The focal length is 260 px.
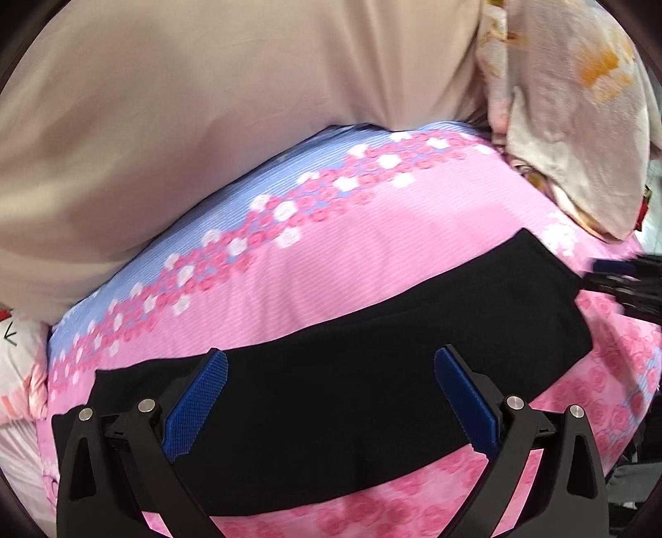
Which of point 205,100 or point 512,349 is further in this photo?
point 205,100

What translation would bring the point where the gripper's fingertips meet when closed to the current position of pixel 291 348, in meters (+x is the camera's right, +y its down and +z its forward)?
(-0.039, 0.033, 0.109)

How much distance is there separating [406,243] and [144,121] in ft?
1.216

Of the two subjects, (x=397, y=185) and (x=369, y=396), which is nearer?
(x=369, y=396)

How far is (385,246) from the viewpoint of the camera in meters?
0.300

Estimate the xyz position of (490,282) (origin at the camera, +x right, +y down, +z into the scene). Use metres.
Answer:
(0.164, 0.004, 0.230)

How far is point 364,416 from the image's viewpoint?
0.187 m

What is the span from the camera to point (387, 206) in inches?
13.15

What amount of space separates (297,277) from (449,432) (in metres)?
0.234

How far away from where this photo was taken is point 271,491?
168mm

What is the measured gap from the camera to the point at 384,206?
33.5 cm

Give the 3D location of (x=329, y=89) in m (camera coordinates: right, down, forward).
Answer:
(-0.005, -0.295, 0.322)

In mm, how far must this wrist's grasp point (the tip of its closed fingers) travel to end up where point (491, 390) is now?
82

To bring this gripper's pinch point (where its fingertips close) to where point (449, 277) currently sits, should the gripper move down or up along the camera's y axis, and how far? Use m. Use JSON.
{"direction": "up", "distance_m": 0.035}

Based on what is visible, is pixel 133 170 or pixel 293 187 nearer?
pixel 133 170

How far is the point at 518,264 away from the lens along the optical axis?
23.0 centimetres

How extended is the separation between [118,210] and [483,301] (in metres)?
0.507

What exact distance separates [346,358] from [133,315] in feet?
1.267

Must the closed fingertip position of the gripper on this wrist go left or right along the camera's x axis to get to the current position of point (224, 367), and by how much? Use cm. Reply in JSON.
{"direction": "left", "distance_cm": 5.0}

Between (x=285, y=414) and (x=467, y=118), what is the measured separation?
585 mm

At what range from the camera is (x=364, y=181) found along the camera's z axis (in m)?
0.369

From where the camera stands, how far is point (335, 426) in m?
0.188

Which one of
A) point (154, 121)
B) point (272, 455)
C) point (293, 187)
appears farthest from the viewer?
point (293, 187)

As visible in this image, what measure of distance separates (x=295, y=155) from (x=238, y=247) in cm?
21.0

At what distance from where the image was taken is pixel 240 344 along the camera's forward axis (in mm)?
274

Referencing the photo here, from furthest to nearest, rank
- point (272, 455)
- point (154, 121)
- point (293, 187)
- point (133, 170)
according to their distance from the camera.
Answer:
point (293, 187) → point (133, 170) → point (154, 121) → point (272, 455)

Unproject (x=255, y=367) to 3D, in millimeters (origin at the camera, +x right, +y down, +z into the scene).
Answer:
(-76, 89, 236)
